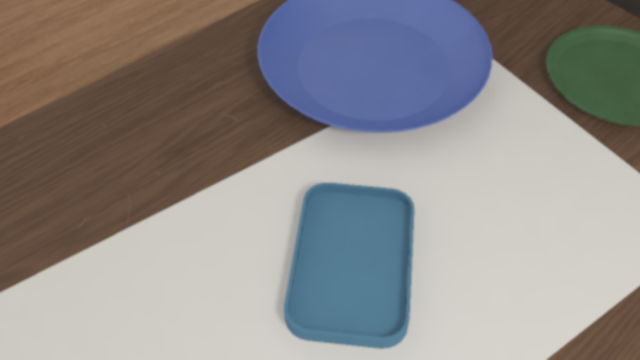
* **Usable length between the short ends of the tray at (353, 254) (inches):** 5 in
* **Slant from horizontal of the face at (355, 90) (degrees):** 0°
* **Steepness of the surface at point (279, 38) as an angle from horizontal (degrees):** 34°
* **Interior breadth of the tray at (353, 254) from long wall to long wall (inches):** 3 in
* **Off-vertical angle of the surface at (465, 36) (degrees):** 56°
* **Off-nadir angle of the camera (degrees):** 39°
